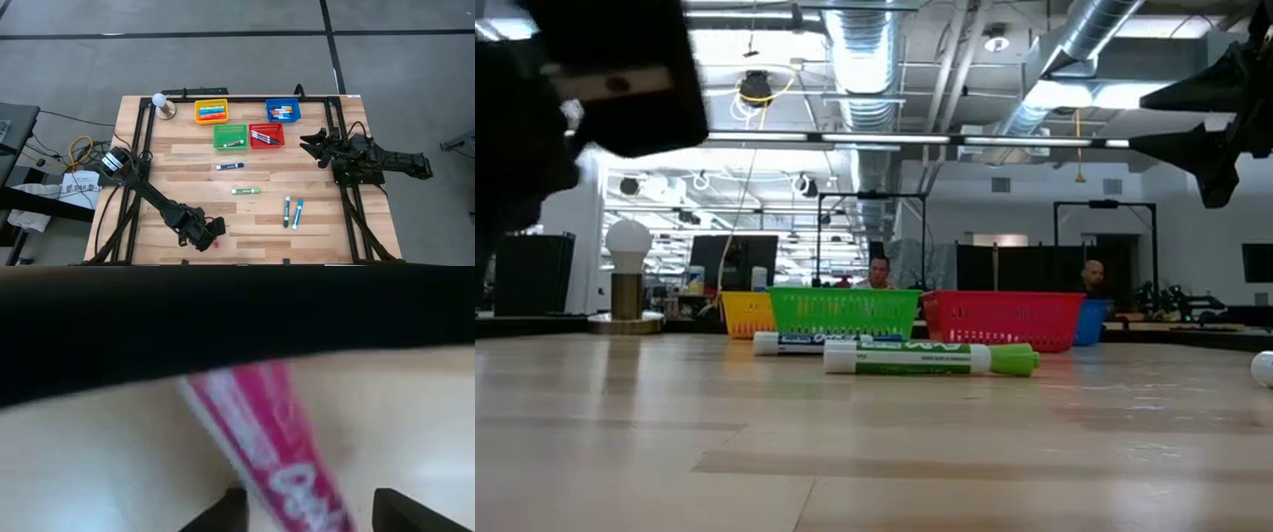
Input: gripper-frame offset to the pink marker near column 279, row 467?
(A) 0.9 cm left, 2.1 cm down, 1.9 cm back
(B) 0.9 cm left, 2.1 cm up, 1.9 cm back
Output: B
